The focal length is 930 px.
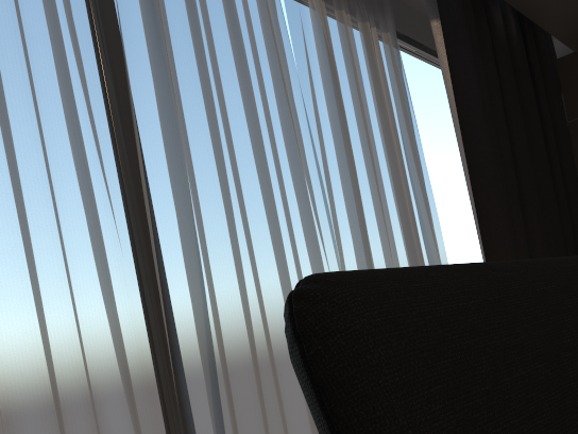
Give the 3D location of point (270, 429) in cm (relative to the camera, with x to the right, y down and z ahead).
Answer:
(-6, 68, 301)

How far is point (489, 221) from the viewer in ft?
13.6

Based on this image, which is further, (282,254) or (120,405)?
(282,254)

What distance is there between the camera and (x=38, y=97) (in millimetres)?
2559

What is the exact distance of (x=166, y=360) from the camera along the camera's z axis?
265 centimetres

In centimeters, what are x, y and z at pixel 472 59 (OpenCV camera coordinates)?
(85, -73, 431)

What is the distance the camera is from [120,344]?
8.09ft

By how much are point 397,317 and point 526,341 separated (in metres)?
0.10

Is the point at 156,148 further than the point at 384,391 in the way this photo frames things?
Yes

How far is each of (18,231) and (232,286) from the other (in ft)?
2.73

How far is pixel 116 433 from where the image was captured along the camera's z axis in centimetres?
244

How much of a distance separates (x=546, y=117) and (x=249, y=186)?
8.57 feet

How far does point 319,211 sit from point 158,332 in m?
1.12

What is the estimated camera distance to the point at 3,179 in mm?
2317

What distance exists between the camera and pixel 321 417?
1.08 feet

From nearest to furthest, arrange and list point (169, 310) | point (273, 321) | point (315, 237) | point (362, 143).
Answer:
point (169, 310) < point (273, 321) < point (315, 237) < point (362, 143)

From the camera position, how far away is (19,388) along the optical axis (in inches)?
88.5

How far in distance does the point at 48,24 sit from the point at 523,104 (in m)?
3.10

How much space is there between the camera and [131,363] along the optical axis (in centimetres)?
256

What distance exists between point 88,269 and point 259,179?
91 cm

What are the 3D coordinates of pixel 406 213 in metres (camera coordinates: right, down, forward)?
(0.52, -0.02, 4.18)

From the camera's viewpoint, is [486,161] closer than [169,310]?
No

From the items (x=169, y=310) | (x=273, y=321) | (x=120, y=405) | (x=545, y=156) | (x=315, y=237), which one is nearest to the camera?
(x=120, y=405)
